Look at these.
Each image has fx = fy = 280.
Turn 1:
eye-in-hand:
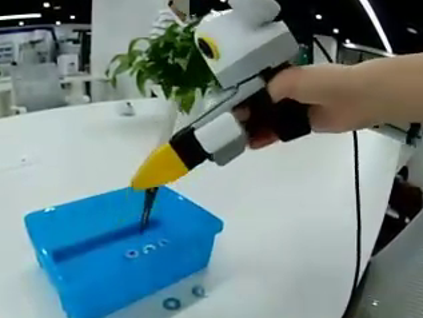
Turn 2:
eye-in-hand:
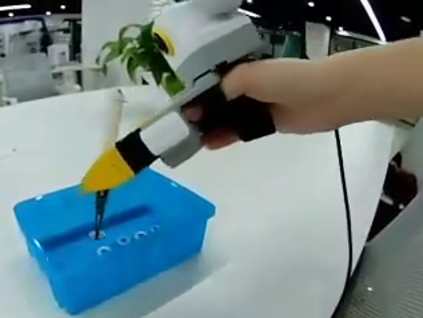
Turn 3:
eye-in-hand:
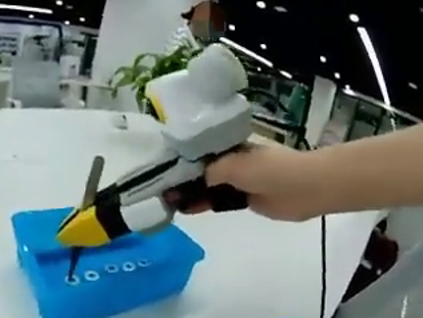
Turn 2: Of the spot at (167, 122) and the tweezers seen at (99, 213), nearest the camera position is the spot at (167, 122).
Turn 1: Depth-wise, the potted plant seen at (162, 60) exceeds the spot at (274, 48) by 0.503 m.
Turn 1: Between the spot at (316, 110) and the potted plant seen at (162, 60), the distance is 0.572 m.
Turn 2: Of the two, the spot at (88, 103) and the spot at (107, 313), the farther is the spot at (88, 103).
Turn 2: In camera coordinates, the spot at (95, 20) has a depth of 2.771 m.
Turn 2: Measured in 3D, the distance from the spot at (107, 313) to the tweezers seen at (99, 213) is 0.086 m.
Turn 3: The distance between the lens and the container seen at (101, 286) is 0.189 m.
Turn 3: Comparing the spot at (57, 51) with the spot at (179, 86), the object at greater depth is the spot at (57, 51).
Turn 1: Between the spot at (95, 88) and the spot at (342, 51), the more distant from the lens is the spot at (342, 51).
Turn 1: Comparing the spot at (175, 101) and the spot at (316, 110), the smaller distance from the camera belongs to the spot at (316, 110).
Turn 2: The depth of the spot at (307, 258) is 0.300 m.
